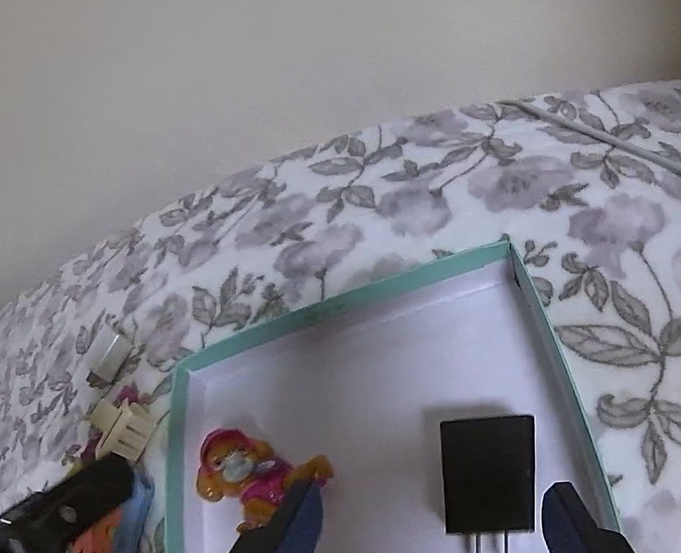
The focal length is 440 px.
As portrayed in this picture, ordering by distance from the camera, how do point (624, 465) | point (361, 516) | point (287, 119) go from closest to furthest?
point (624, 465) < point (361, 516) < point (287, 119)

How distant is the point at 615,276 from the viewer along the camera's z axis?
221mm

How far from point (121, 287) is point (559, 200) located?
44.5 cm

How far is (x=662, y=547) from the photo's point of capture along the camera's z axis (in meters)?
0.13

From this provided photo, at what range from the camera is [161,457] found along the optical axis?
11.33 inches

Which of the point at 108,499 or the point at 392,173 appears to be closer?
the point at 108,499

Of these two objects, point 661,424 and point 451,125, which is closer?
point 661,424

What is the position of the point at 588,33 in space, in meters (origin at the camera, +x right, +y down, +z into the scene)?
(0.211, -0.246, 0.326)

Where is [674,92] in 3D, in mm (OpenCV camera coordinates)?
(291, -195, 302)

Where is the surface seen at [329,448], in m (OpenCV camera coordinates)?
(-0.008, 0.093, 0.229)

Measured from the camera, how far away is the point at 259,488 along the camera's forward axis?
0.675 ft

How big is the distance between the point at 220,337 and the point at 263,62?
270 mm

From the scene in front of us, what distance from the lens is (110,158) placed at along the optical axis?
50.0 centimetres

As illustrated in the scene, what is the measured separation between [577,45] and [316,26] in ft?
0.79

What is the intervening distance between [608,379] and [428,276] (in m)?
0.12

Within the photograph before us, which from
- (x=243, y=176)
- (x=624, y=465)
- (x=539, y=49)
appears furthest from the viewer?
(x=243, y=176)

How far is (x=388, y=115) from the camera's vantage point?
42.5 cm

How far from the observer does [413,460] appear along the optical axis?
20.4cm

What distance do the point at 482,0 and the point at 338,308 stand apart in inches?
12.07

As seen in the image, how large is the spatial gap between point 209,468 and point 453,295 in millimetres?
171

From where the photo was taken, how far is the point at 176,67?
0.41 metres

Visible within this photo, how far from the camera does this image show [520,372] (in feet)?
0.68

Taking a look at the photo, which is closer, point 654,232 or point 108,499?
point 108,499
